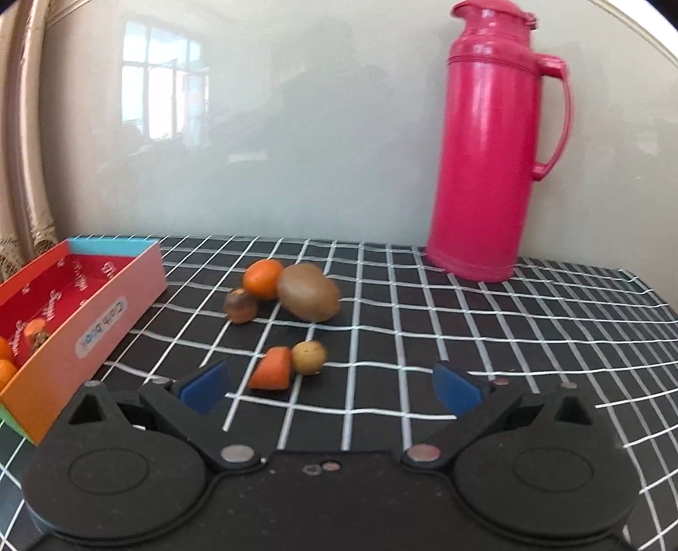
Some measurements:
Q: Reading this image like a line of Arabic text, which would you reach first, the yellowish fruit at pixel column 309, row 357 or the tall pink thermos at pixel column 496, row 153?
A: the tall pink thermos
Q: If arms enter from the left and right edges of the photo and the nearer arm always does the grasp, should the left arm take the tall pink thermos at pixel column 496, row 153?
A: no
